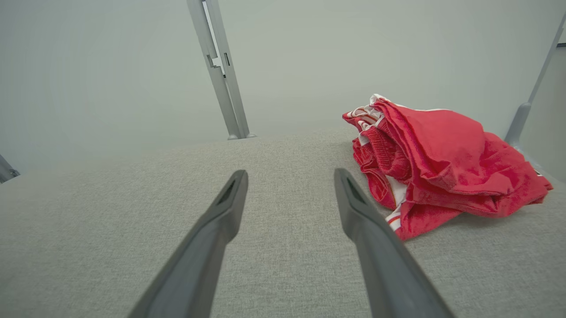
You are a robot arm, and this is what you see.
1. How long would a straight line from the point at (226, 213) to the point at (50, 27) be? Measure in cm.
roughly 92.4 cm
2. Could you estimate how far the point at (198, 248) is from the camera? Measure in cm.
roughly 6.7 cm
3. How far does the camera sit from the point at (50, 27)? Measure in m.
roughly 0.588 m
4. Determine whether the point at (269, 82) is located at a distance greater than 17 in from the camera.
yes
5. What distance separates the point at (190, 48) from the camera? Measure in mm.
roughly 625 mm
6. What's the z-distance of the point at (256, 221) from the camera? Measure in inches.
roughly 9.9 in
